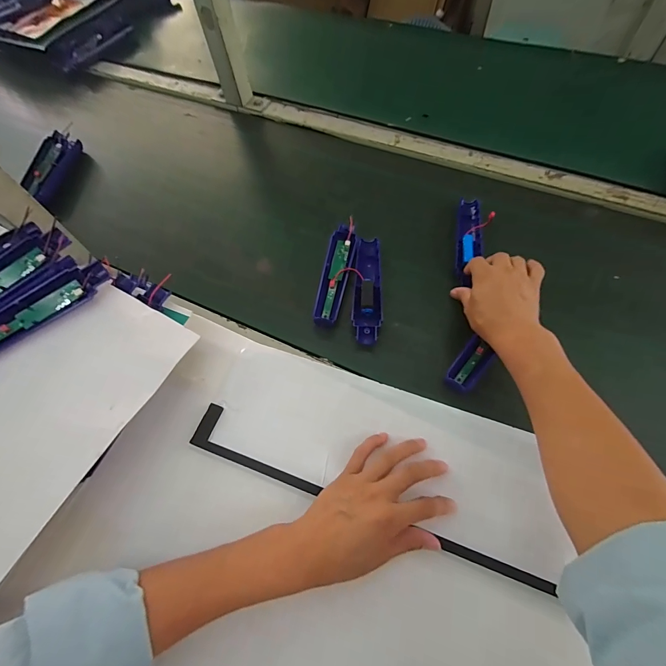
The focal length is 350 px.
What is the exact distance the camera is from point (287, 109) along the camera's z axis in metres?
0.69

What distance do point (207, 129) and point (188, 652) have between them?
2.558ft

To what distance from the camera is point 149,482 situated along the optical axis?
38.1 centimetres

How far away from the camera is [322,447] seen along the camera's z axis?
0.42m

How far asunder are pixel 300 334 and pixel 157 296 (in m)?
0.18

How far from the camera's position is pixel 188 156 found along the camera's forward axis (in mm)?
643

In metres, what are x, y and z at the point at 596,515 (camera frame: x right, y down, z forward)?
(0.192, 0.133, 0.255)

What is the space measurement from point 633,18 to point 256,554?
217.4 centimetres

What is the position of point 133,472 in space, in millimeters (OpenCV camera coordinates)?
(-221, 154, 388)

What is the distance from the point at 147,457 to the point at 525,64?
107.1 centimetres

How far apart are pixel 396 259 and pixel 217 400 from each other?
322mm

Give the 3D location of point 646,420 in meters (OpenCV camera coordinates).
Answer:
(0.379, 0.106, 0.424)

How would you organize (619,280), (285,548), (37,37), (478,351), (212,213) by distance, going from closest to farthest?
(285,548), (478,351), (619,280), (212,213), (37,37)

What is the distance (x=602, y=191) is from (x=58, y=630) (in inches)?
31.54

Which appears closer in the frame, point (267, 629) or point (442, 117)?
point (267, 629)

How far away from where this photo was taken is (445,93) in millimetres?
914

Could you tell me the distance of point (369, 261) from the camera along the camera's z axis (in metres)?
0.50

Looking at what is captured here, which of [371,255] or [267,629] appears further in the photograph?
[371,255]

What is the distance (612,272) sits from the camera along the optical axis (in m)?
0.49

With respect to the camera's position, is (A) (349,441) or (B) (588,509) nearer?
(B) (588,509)

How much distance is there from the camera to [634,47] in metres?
1.42

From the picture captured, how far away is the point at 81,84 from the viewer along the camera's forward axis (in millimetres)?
790

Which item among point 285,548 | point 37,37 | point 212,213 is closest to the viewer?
point 285,548
